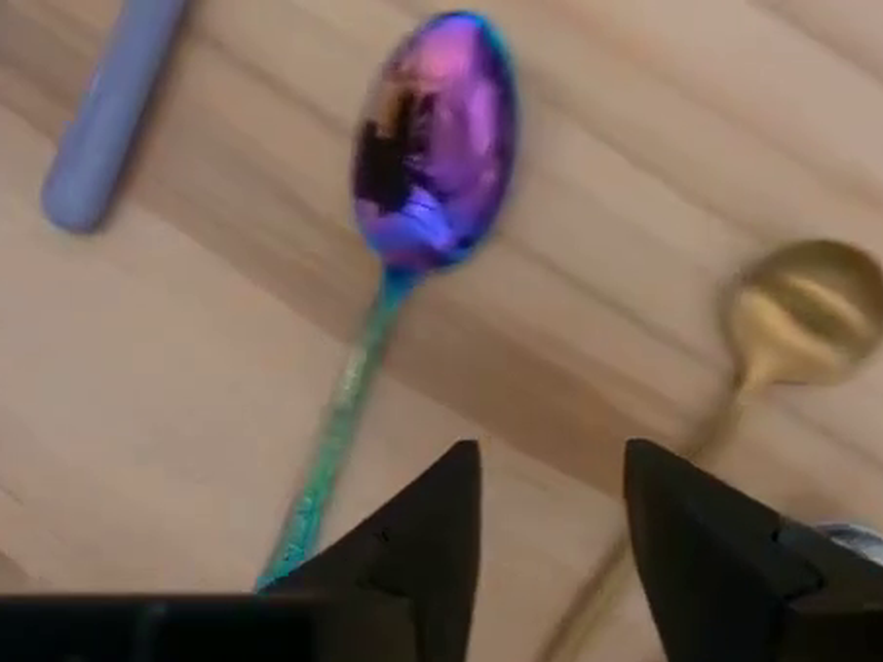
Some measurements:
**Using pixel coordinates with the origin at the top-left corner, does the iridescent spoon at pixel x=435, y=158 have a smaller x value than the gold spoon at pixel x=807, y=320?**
yes

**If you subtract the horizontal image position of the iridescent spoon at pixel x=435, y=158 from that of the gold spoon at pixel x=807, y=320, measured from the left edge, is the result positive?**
yes

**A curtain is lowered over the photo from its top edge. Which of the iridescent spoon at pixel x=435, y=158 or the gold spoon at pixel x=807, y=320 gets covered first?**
the iridescent spoon

